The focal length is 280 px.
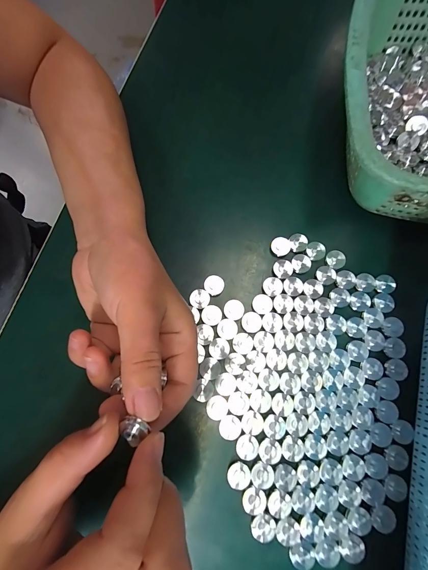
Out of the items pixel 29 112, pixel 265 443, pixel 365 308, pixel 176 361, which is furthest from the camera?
pixel 29 112

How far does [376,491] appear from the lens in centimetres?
18.7

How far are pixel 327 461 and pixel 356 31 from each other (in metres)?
0.30

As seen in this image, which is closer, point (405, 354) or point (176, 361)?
point (176, 361)

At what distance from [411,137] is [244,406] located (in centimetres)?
24.0

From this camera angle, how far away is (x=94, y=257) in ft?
0.53

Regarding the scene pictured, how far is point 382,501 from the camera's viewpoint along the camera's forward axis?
0.19 meters

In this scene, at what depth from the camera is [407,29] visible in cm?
26.8

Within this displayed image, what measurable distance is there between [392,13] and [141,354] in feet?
1.19

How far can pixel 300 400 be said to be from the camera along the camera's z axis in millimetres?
200

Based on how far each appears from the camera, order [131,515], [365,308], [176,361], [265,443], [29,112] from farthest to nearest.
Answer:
[29,112]
[365,308]
[265,443]
[176,361]
[131,515]

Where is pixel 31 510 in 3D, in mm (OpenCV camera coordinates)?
(-78, 96, 121)

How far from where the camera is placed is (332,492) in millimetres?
186

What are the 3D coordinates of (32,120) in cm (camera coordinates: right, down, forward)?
(-84.9, -77.0, 133.5)

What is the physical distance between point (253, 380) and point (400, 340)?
0.376 feet

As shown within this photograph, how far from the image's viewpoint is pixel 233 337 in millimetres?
212

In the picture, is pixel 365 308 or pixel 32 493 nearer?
pixel 32 493

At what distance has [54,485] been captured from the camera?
0.403ft

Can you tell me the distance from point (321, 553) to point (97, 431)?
16.5 centimetres

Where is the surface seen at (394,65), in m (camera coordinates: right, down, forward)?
(0.165, -0.200, 0.260)

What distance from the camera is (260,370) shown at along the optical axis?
0.675ft

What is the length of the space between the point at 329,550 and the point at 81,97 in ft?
1.14
